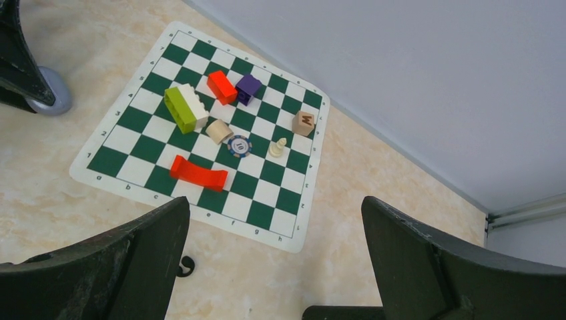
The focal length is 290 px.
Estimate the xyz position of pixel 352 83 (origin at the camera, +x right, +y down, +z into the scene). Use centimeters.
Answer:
(13.5, -15.3, 55.8)

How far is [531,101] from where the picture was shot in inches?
17.37

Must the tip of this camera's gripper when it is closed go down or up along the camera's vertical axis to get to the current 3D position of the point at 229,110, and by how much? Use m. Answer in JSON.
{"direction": "up", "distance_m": 0.108}

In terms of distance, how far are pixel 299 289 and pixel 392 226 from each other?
0.34 meters

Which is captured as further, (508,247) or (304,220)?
(508,247)

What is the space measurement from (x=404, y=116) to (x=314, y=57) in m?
0.21

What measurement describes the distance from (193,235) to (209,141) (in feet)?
0.48

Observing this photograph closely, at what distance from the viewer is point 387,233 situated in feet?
0.37

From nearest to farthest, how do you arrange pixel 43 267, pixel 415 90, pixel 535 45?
pixel 43 267 < pixel 535 45 < pixel 415 90

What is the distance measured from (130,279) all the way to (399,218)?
9.5 cm

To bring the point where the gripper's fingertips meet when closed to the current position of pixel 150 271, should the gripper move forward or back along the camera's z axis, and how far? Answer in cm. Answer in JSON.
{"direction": "back", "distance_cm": 4.6}

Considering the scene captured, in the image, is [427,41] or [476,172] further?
[476,172]

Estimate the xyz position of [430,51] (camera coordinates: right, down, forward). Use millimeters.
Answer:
(233, -175, 454)

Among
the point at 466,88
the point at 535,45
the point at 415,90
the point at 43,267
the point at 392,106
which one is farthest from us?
the point at 392,106

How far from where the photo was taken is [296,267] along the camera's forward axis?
42.2 cm

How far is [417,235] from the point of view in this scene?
9.2 centimetres

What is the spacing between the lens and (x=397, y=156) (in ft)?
1.95

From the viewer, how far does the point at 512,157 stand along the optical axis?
1.725 ft

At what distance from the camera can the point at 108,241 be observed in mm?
85

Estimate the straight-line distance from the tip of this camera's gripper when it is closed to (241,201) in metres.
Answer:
0.29

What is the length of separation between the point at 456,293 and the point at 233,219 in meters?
0.37

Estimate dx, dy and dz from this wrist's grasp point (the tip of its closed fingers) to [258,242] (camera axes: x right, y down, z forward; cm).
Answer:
(-3.1, 9.5, 26.7)

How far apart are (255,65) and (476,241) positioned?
56.5 centimetres

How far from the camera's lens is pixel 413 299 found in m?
0.09

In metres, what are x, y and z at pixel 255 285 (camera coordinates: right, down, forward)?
(-0.038, 0.167, 0.391)

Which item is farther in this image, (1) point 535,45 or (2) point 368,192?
(2) point 368,192

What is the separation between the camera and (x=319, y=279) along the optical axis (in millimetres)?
427
